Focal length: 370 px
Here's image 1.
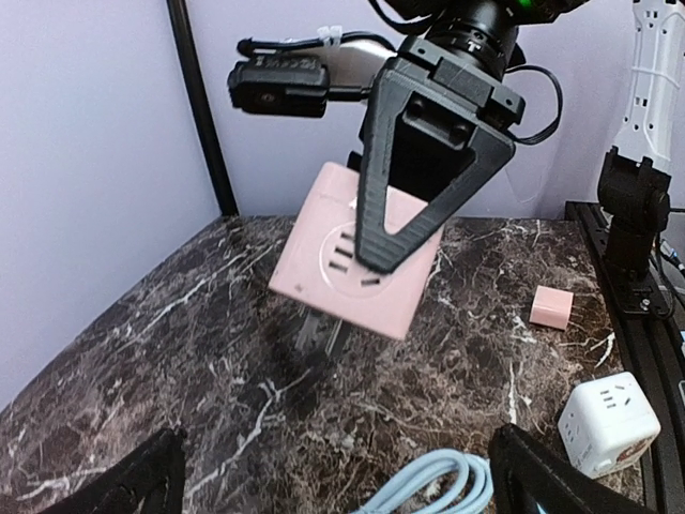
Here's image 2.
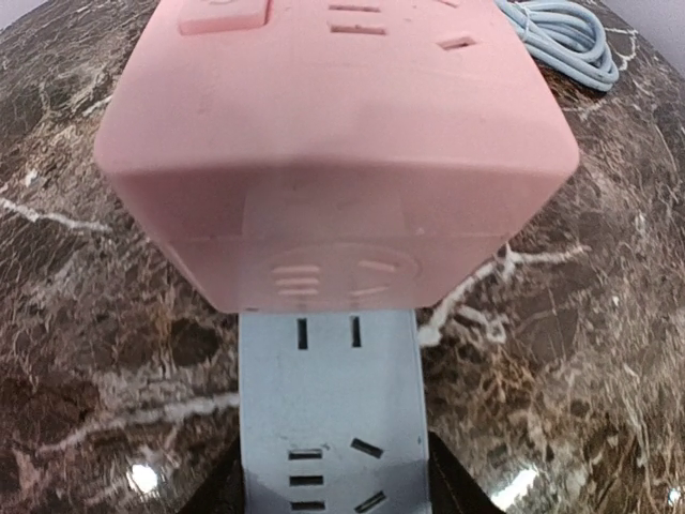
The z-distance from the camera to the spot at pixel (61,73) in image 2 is 15.6 cm.
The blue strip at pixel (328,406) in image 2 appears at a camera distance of 7.6 cm.
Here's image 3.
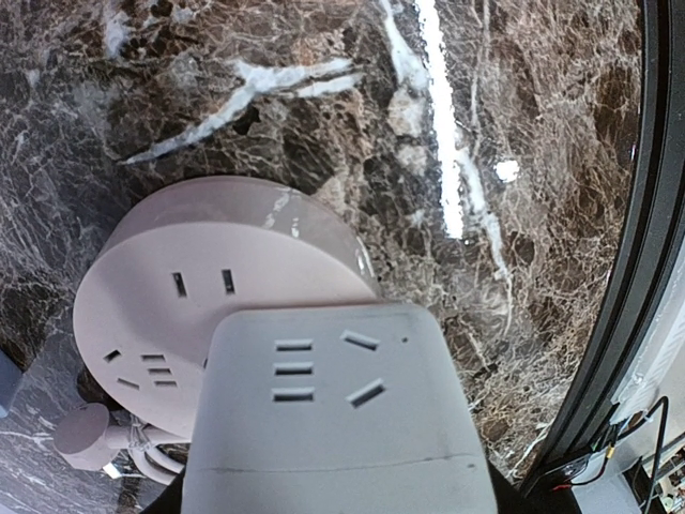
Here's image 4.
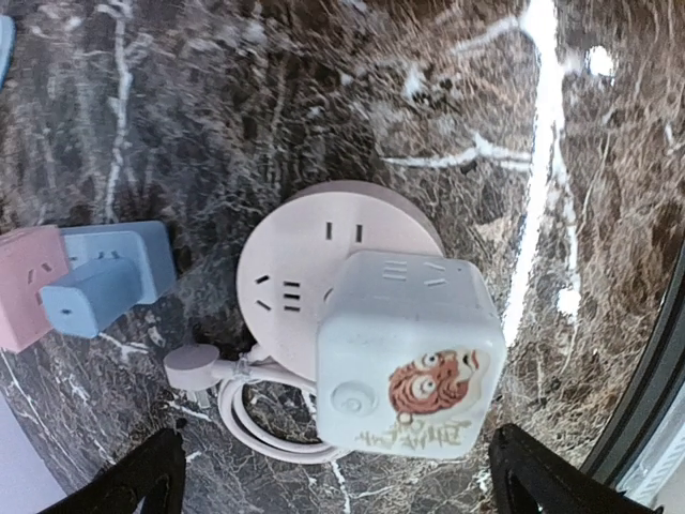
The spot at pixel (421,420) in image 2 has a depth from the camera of 7.7 cm.
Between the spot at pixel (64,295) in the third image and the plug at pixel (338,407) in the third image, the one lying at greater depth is the spot at pixel (64,295) in the third image.
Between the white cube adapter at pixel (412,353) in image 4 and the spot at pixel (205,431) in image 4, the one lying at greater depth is the spot at pixel (205,431) in image 4.
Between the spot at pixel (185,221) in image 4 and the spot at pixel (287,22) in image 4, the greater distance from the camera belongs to the spot at pixel (185,221) in image 4.
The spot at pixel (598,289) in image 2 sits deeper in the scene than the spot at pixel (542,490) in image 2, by 3.2 cm.
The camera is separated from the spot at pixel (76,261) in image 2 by 11.6 cm.
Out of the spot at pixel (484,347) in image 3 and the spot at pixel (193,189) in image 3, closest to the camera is the spot at pixel (193,189) in image 3.
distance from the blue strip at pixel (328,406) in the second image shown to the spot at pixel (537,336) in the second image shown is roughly 8.8 cm
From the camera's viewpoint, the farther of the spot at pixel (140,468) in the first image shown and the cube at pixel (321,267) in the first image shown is the cube at pixel (321,267) in the first image shown.
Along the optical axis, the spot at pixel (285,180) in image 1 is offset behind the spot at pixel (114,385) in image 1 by 40.4 cm.
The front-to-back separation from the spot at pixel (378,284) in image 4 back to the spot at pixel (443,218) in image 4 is 5.2 cm.
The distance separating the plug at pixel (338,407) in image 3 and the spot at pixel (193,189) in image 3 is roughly 6.6 cm.
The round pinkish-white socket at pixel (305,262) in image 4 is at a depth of 16.0 cm.
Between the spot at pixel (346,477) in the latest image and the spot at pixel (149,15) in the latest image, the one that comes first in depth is the spot at pixel (149,15) in the latest image.
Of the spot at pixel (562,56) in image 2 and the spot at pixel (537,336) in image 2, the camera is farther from the spot at pixel (562,56) in image 2.
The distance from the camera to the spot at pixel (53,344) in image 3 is 13.1 cm.
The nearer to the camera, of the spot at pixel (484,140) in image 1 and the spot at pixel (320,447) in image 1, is the spot at pixel (484,140) in image 1.
